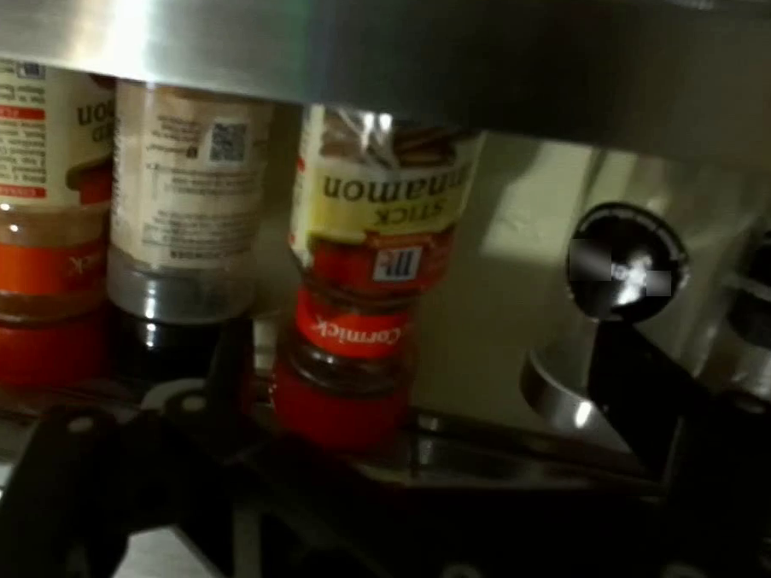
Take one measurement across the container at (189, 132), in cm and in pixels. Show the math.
True span ≈ 3.9 cm
Opposite edges: (113, 198), (259, 213)
Span in pixels = √((259 − 113)² + (213 − 198)²) = 147 px
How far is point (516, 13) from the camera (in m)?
0.105
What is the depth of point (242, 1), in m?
0.111
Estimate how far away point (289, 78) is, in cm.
11.3
